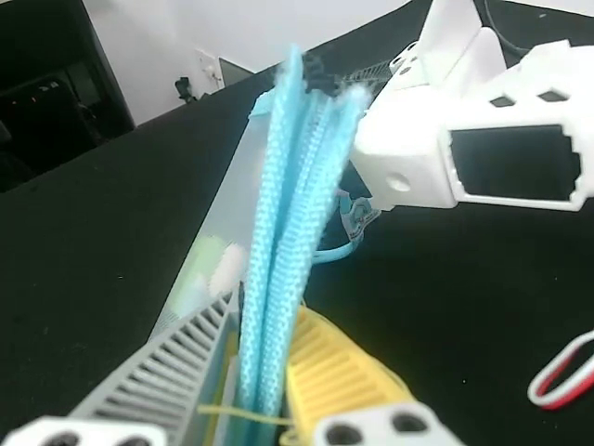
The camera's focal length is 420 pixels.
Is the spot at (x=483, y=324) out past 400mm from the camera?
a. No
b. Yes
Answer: a
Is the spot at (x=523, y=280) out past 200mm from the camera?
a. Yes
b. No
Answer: a
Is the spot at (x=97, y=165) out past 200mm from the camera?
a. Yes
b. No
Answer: a
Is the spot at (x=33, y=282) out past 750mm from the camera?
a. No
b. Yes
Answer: a
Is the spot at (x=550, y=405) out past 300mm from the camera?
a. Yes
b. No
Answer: b
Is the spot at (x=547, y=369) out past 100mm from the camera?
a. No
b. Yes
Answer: b
